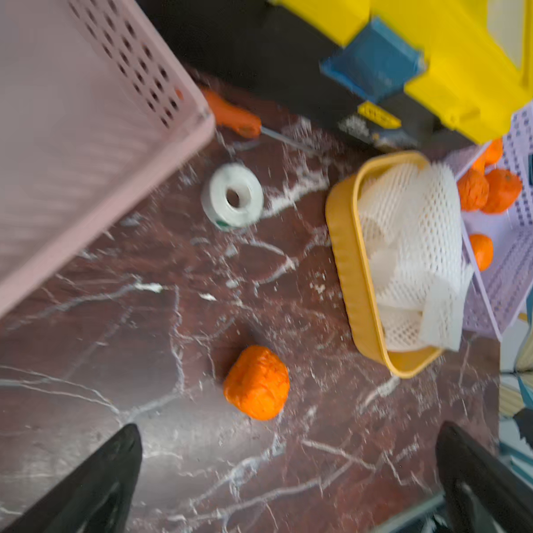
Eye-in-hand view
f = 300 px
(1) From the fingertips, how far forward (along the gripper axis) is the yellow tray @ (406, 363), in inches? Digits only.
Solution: 8.6
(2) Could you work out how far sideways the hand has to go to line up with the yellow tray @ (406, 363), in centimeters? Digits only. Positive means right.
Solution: 14.7
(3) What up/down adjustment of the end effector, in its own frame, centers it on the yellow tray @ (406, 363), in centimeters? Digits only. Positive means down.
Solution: 18.1
